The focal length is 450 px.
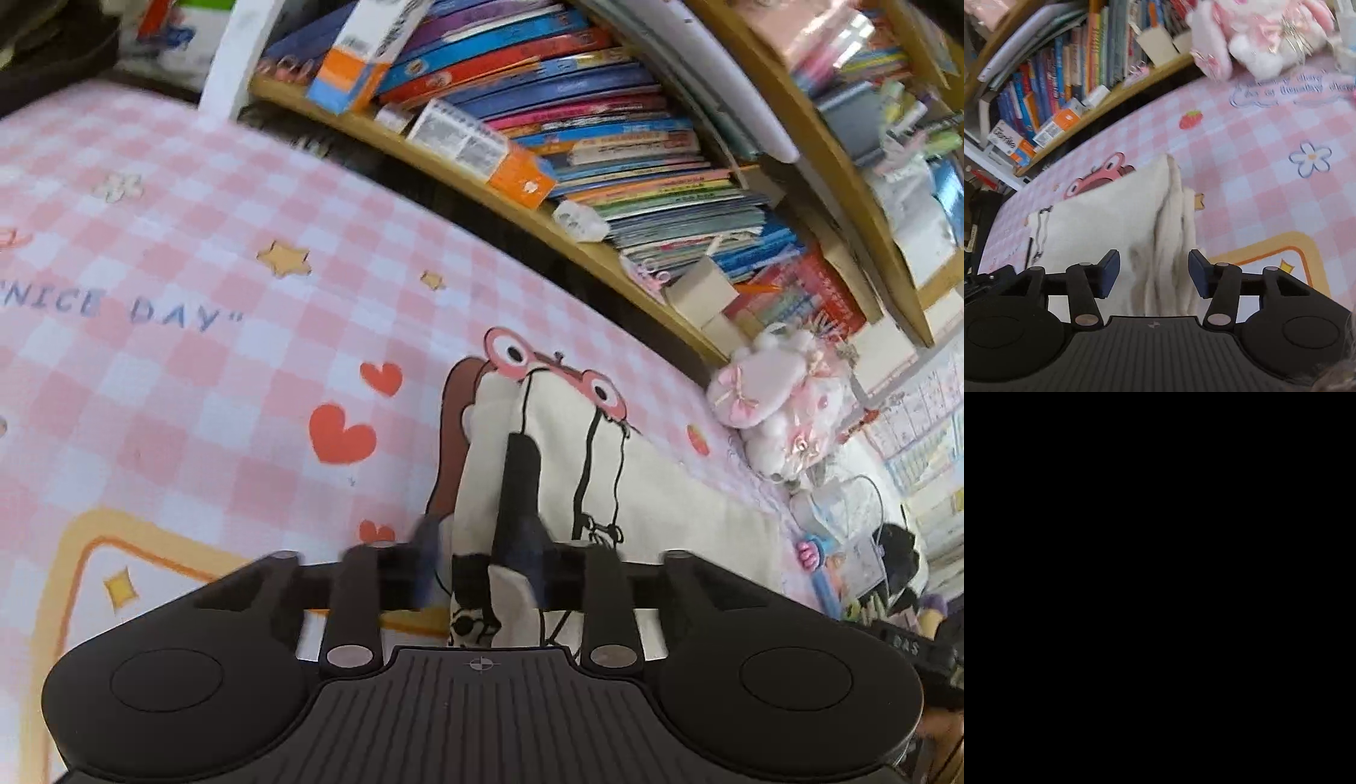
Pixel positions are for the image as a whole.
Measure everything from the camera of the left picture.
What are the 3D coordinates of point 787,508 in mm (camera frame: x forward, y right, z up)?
(498, 411, -127)

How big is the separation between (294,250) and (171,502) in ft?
0.584

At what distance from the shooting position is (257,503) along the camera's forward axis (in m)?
0.163

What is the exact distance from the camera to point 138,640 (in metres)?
0.051

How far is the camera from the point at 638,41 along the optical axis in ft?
0.925

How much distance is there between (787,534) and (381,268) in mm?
538

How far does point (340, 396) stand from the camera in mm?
217

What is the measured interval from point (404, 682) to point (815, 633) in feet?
0.218

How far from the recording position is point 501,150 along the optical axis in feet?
1.196

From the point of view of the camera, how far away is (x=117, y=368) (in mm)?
151

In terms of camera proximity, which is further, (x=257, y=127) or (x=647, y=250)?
(x=647, y=250)

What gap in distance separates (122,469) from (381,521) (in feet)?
0.381

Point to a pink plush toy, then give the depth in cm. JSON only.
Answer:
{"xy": [777, 393], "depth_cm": 43.7}

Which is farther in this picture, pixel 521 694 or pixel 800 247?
pixel 800 247

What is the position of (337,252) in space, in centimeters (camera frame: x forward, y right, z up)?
(27.5, -9.8, 10.9)

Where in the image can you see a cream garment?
(664,513)

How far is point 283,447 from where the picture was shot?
0.184 meters

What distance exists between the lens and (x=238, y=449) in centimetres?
17.0

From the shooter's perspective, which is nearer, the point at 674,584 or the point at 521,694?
the point at 521,694

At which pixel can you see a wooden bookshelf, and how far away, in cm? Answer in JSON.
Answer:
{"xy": [542, 224], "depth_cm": 40.7}

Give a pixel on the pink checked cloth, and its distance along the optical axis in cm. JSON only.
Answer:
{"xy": [181, 362], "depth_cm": 17.3}
